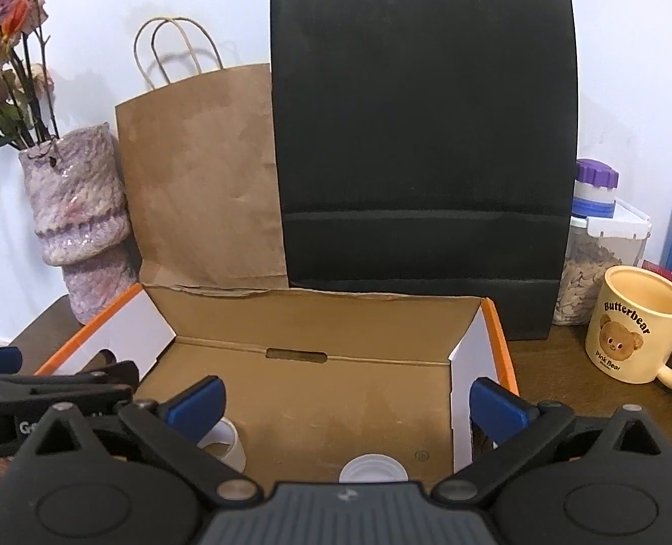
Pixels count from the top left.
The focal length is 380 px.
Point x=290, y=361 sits 33.4 cm from the camera.
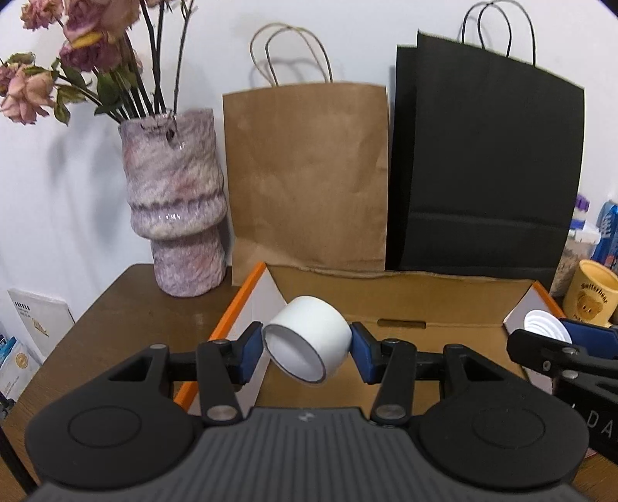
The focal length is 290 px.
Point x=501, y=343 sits 27.5 cm from the camera.
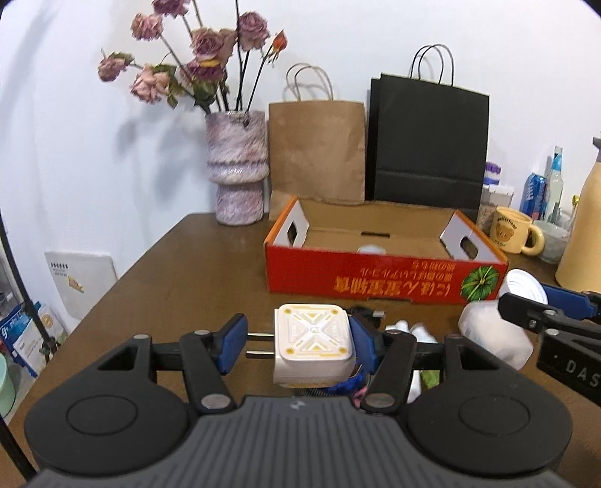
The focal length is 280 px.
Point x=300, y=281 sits 35.3 cm from the camera.
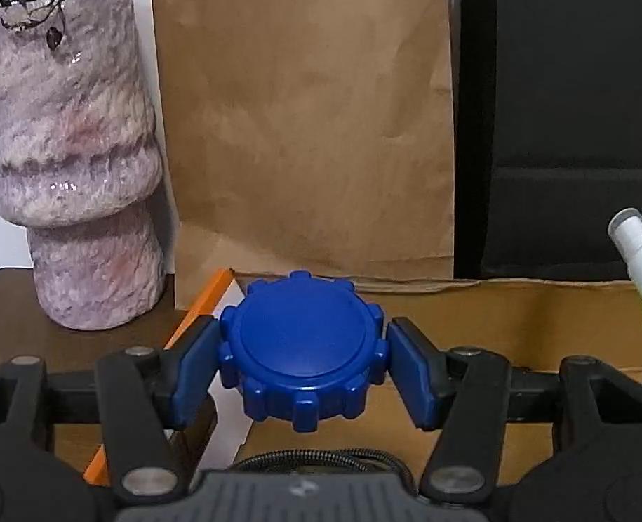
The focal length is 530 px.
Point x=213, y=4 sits 31.3 cm from the camera.
